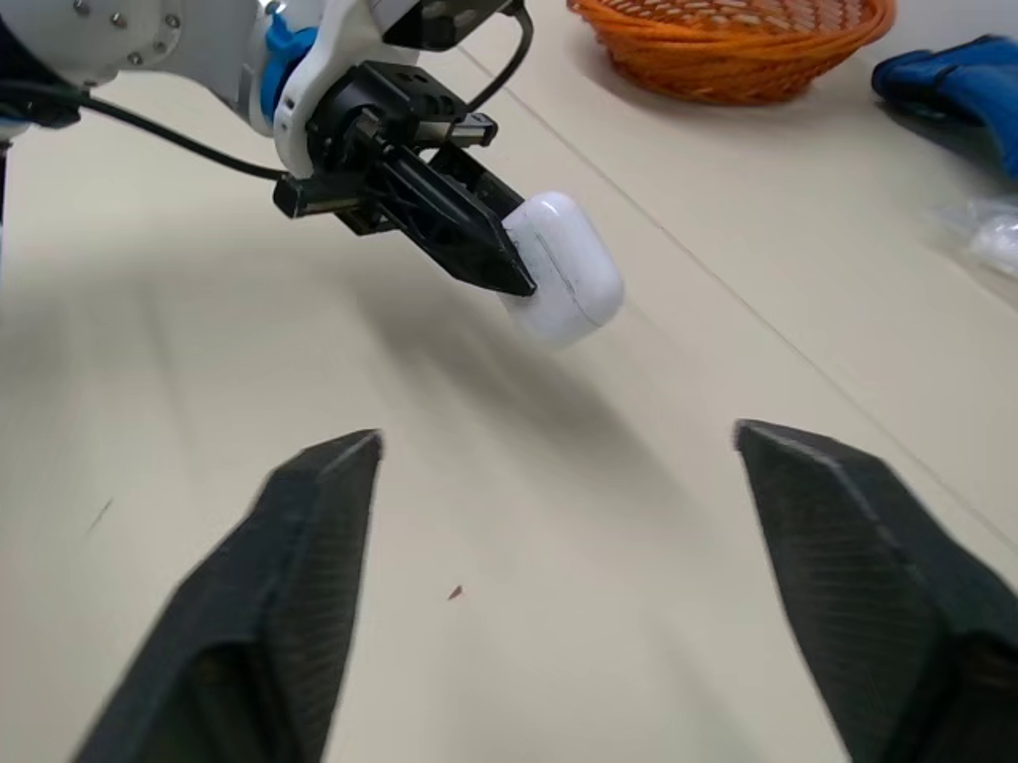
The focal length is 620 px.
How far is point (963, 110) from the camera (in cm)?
48.9
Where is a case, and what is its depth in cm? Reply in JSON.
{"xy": [560, 271], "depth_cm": 22.8}
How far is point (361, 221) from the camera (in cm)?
26.7
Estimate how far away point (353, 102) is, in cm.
23.3
